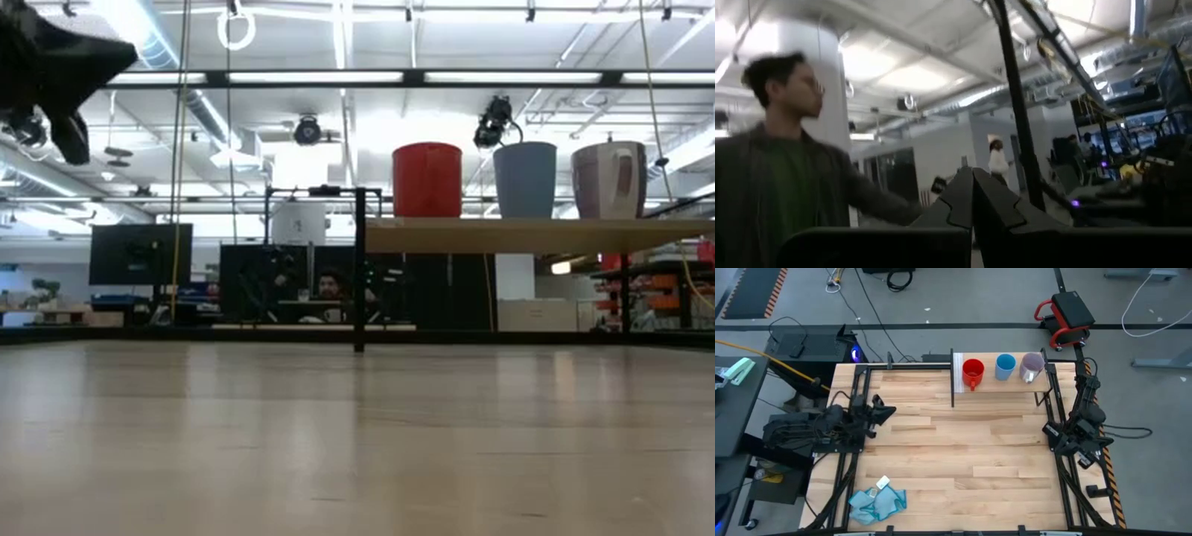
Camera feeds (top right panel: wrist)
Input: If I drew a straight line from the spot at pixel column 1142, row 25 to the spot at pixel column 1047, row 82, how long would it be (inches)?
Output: about 75.0 inches
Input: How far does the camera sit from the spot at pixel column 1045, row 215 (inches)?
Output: about 2.6 inches
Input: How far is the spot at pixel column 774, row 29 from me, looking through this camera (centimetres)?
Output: about 279.6 centimetres
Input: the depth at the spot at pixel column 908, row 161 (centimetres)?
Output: about 560.2 centimetres
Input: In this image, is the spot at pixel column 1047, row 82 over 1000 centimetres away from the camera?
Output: no
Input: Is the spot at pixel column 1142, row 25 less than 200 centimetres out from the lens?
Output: no
